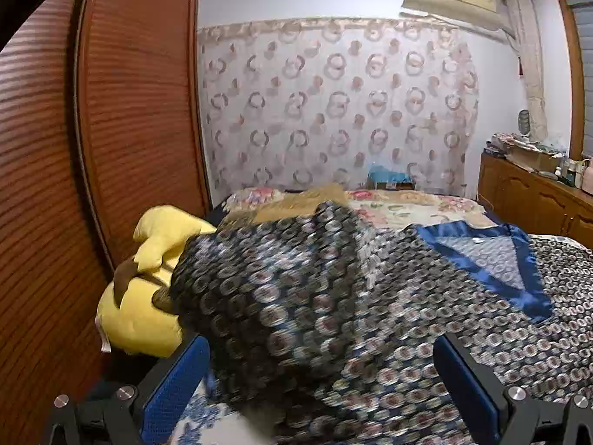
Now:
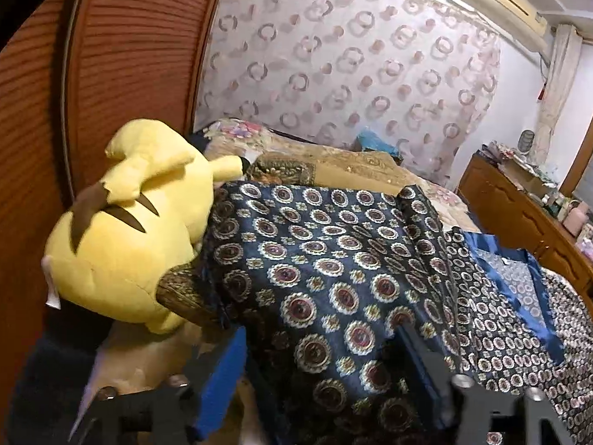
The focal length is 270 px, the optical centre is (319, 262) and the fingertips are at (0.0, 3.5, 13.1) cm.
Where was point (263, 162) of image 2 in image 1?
[226, 219]
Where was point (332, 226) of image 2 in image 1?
[253, 247]
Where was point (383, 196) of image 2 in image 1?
[300, 217]
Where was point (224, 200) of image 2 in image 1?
[186, 250]
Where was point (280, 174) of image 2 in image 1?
[235, 224]
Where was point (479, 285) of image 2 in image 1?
[428, 267]
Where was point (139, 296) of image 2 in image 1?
[169, 334]
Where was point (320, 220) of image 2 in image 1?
[245, 245]
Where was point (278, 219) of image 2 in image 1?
[215, 251]
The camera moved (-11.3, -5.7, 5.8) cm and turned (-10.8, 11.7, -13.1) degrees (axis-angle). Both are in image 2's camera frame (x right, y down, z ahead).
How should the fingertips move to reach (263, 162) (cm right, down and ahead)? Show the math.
Match in image 1: (226, 219)
Lens distortion: small
Without the rotation = (226, 219) rotated by (10.8, -11.7, 13.1) degrees = (172, 127)
Disparity in x = 172 - 263 = -91 px
Pixels from centre = 172 - 319 = -147 px
Depth = (focal length × move right - pixels from centre × move ahead) / disparity = (270 × (-11.3) - (-147) × 5.8) / (-91) = (-3051 - (-852.6)) / (-91) = -2198.4 / (-91) = 24.2 cm
Right of the camera ≈ -5.4 cm
Down from the camera ≈ -9.6 cm
From the fingertips = (right, down, depth) - fingertips = (-5.4, -9.6, 24.2) - (0.0, 3.5, 13.1) = (-5.4, -13.1, 11.1) cm
Between the fingers? no
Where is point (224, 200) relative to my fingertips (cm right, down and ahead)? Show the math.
Match in image 1: (186, 250)
Lens distortion: too large to triangulate
Depth ≈ 14.1 cm
Right of the camera ≈ -5.3 cm
Down from the camera ≈ -3.5 cm
From the fingertips = (right, down, depth) - fingertips = (-5.3, -3.5, 14.1) - (0.0, 3.5, 13.1) = (-5.3, -7.0, 1.0) cm
Between the fingers? no
